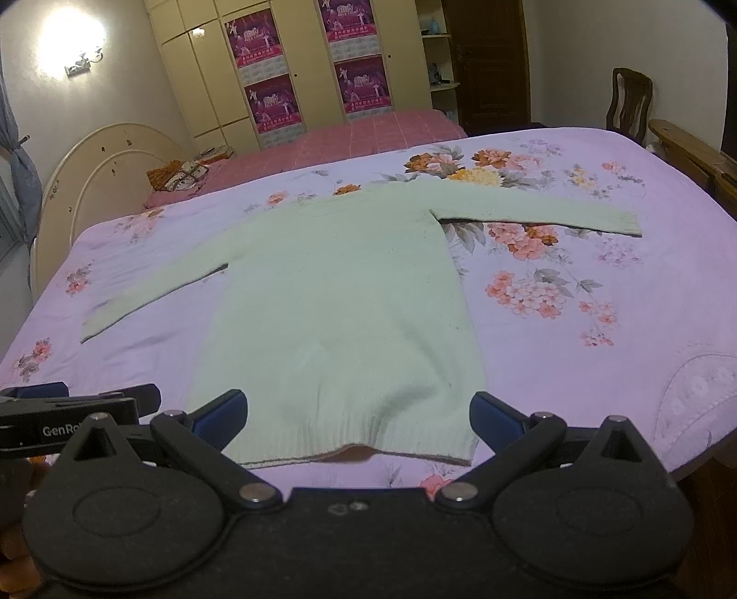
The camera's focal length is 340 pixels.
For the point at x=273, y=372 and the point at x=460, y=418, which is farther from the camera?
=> The point at x=273, y=372.
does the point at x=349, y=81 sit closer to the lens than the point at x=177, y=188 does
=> no
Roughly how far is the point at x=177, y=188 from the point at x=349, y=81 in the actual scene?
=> They're about 1577 millimeters apart.
